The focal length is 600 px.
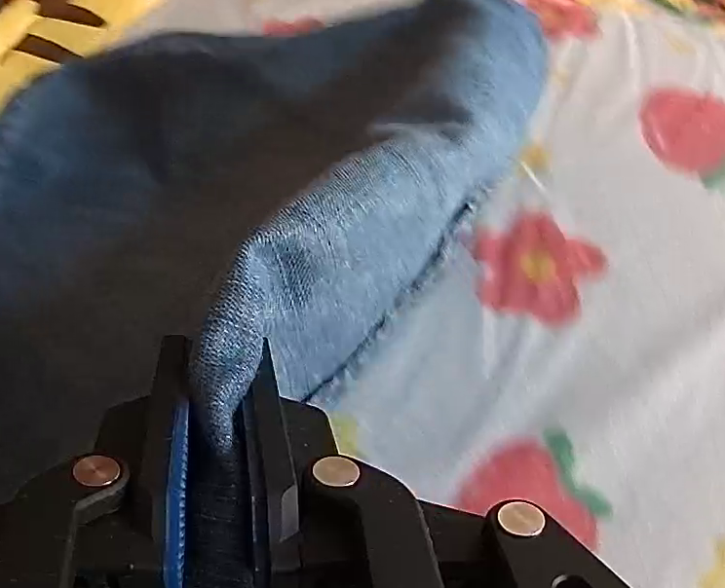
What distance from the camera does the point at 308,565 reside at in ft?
0.24

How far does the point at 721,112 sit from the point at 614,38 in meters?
0.09

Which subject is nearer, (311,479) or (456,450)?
(311,479)

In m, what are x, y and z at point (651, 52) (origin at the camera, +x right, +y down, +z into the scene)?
(0.194, -0.143, 0.347)

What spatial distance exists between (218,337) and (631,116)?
284 millimetres

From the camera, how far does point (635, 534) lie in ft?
0.58

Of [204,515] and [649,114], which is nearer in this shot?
[204,515]

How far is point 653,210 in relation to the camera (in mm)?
264

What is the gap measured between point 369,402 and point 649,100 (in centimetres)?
24.0

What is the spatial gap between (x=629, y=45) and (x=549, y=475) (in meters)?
0.29

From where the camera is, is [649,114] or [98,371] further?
[649,114]

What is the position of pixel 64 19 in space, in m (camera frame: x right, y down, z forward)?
(-0.324, -0.305, 0.585)

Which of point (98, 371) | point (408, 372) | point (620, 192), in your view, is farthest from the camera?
point (620, 192)

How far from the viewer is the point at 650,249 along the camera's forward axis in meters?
0.25

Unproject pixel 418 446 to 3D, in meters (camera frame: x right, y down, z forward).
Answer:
(0.020, 0.049, 0.198)

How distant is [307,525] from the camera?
8.1 cm

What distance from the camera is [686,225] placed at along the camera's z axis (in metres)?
0.26

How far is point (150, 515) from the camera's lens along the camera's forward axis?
2.93 inches

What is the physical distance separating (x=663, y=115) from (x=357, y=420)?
9.44 inches

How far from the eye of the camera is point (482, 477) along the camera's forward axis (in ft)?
0.63

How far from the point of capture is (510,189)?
0.27 metres

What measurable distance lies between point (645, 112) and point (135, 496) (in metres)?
0.32

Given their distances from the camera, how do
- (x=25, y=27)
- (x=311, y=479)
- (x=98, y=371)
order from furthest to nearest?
(x=25, y=27), (x=98, y=371), (x=311, y=479)
